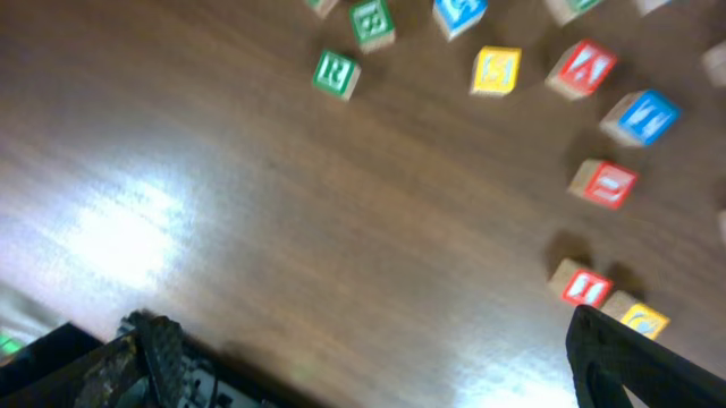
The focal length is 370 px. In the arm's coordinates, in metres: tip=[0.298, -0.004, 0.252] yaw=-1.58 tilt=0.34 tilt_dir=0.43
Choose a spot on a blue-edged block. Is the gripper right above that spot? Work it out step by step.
Blue-edged block: pixel (643, 115)
Going straight down, the gripper lands at: (402, 199)
Offset right in the image ≈ 0.184 m
Offset up in the image ≈ 0.076 m
Image right, in the arm's axes = (cos(yaw), sin(yaw)) = (cos(-1.58), sin(-1.58)) = (-0.009, -1.000)
Image up, in the arm's axes = (-sin(yaw), cos(yaw)) = (1.000, -0.009)
Move = offset right · image right + offset up · image up = 0.184 · (-0.009, -1.000) + 0.076 · (1.000, -0.009) = (0.074, -0.185) m
New position = tip + move = (0.298, -0.004) + (0.074, -0.185) = (0.372, -0.189) m
Distance to move = √(0.074² + (-0.185)²) = 0.199 m
Lined up (within 0.02 m)? 0.199 ≥ 0.02, so no
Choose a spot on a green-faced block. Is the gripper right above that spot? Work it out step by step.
Green-faced block: pixel (338, 71)
Going straight down, the gripper lands at: (402, 199)
Offset right in the image ≈ -0.055 m
Offset up in the image ≈ 0.111 m
Image right, in the arm's axes = (cos(yaw), sin(yaw)) = (cos(-1.58), sin(-1.58)) = (-0.009, -1.000)
Image up, in the arm's axes = (-sin(yaw), cos(yaw)) = (1.000, -0.009)
Move = offset right · image right + offset up · image up = -0.055 · (-0.009, -1.000) + 0.111 · (1.000, -0.009) = (0.111, 0.054) m
New position = tip + move = (0.298, -0.004) + (0.111, 0.054) = (0.409, 0.050) m
Distance to move = √(0.111² + 0.054²) = 0.123 m
Lined up (within 0.02 m)? 0.123 ≥ 0.02, so no
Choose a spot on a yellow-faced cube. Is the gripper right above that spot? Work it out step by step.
Yellow-faced cube: pixel (497, 60)
Going straight down, the gripper lands at: (402, 199)
Offset right in the image ≈ 0.073 m
Offset up in the image ≈ 0.118 m
Image right, in the arm's axes = (cos(yaw), sin(yaw)) = (cos(-1.58), sin(-1.58)) = (-0.009, -1.000)
Image up, in the arm's axes = (-sin(yaw), cos(yaw)) = (1.000, -0.009)
Move = offset right · image right + offset up · image up = 0.073 · (-0.009, -1.000) + 0.118 · (1.000, -0.009) = (0.117, -0.074) m
New position = tip + move = (0.298, -0.004) + (0.117, -0.074) = (0.415, -0.078) m
Distance to move = √(0.117² + (-0.074)²) = 0.138 m
Lined up (within 0.02 m)? 0.138 ≥ 0.02, so no
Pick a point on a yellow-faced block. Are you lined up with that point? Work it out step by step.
Yellow-faced block: pixel (641, 319)
Going straight down, the gripper lands at: (402, 199)
Offset right in the image ≈ 0.204 m
Offset up in the image ≈ -0.091 m
Image right, in the arm's axes = (cos(yaw), sin(yaw)) = (cos(-1.58), sin(-1.58)) = (-0.009, -1.000)
Image up, in the arm's axes = (-sin(yaw), cos(yaw)) = (1.000, -0.009)
Move = offset right · image right + offset up · image up = 0.204 · (-0.009, -1.000) + (-0.091) · (1.000, -0.009) = (-0.093, -0.203) m
New position = tip + move = (0.298, -0.004) + (-0.093, -0.203) = (0.205, -0.207) m
Distance to move = √((-0.093)² + (-0.203)²) = 0.223 m
Lined up (within 0.02 m)? 0.223 ≥ 0.02, so no
